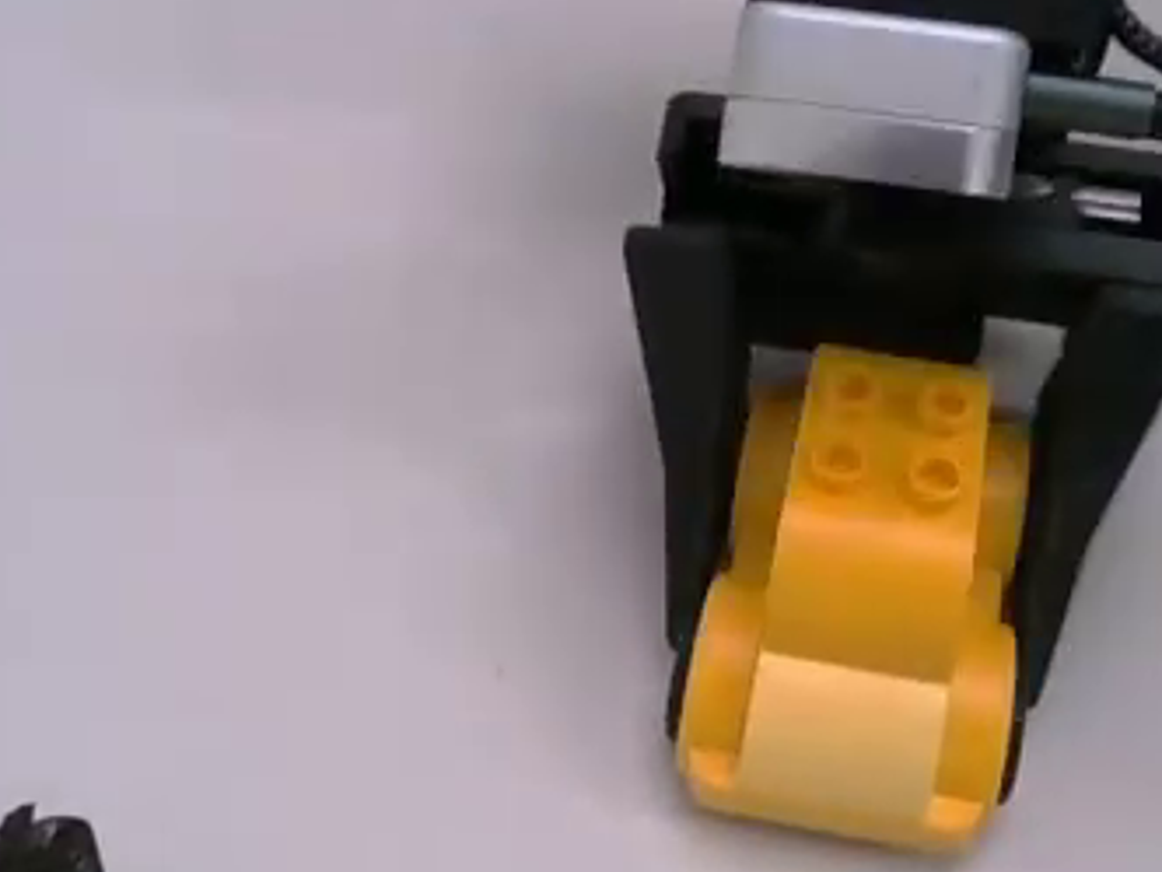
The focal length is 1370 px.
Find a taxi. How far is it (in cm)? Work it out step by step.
Position in the image: (848, 597)
Edge pixels: (825, 831), (919, 357)
Size in pixels = sqrt((919 - 825)^2 + (831 - 357)^2) = 483 px
Actual size: about 8.6 cm
Distance = focal length * actual size / size in pixels = 1370 * 8.6 / 483 = 24.4 cm
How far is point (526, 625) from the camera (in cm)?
27.1
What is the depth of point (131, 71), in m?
0.38
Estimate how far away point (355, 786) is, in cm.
24.7
